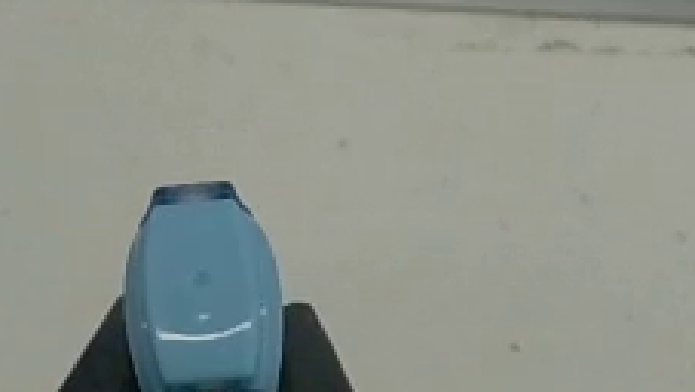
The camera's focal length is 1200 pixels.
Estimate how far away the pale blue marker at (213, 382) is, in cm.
11.1
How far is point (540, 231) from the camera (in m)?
0.50
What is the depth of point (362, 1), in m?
0.55
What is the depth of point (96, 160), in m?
0.47
